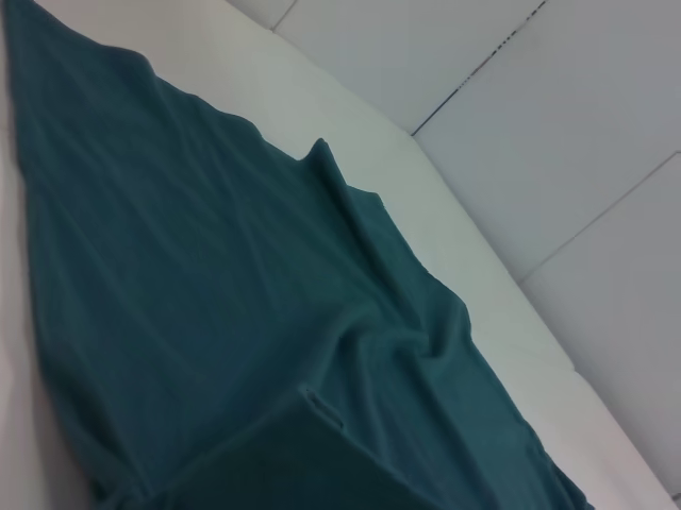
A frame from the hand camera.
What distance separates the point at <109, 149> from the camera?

42.1 cm

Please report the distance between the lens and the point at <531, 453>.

57.2 cm

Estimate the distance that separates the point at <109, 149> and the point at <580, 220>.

80.5 cm

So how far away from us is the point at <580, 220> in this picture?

102.5 cm

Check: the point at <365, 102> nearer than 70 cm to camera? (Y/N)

N

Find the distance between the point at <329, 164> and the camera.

65.1 cm

